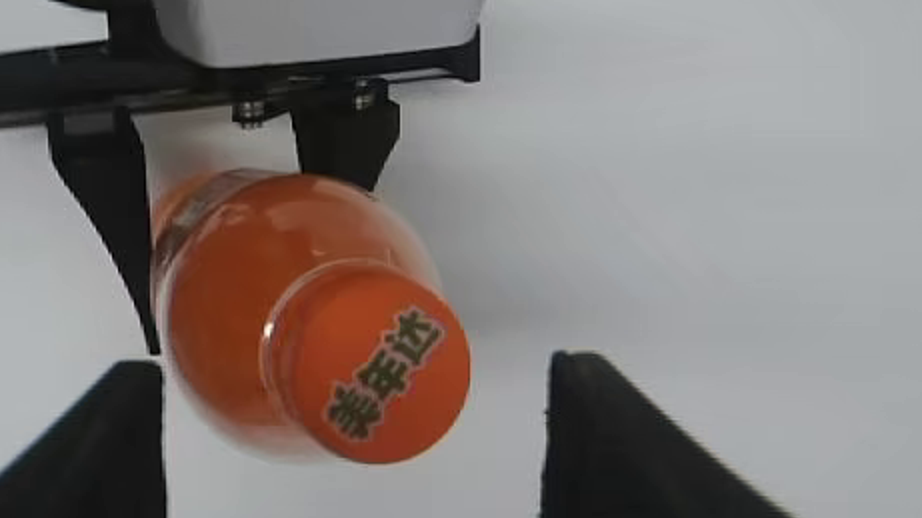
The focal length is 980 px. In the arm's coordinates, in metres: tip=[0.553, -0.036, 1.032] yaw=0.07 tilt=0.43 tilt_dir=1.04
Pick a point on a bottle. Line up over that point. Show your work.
Bottle: at (313, 335)
Spot straight below the gripper: (310, 382)
Gap right in the image ≈ 0.000 m
Gap up in the image ≈ 0.007 m
Image right, in the arm's axes = (cos(yaw), sin(yaw)) = (cos(0.07), sin(0.07)) = (0.998, 0.070)
Image up, in the arm's axes = (-sin(yaw), cos(yaw)) = (-0.070, 0.998)
Move = gap right × image right + gap up × image up = 0.000 × (0.998, 0.070) + 0.007 × (-0.070, 0.998) = (0.000, 0.007) m
Target = tip + move = (0.553, -0.036) + (0.000, 0.007) = (0.553, -0.029) m
Length of the move = √(0.000² + 0.007²) = 0.007 m
Lined up already (within 0.02 m)? 0.007 < 0.02, so yes
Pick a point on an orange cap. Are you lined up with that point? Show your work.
Orange cap: at (371, 355)
Spot straight below the gripper: (310, 382)
Gap right in the image ≈ 0.009 m
Gap up in the image ≈ 0.003 m
Image right, in the arm's axes = (cos(yaw), sin(yaw)) = (cos(0.07), sin(0.07)) = (0.998, 0.070)
Image up, in the arm's axes = (-sin(yaw), cos(yaw)) = (-0.070, 0.998)
Move = gap right × image right + gap up × image up = 0.009 × (0.998, 0.070) + 0.003 × (-0.070, 0.998) = (0.009, 0.004) m
Target = tip + move = (0.553, -0.036) + (0.009, 0.004) = (0.562, -0.032) m
Length of the move = √(0.009² + 0.004²) = 0.010 m
Lined up (within 0.02 m)? 0.010 < 0.02, so yes
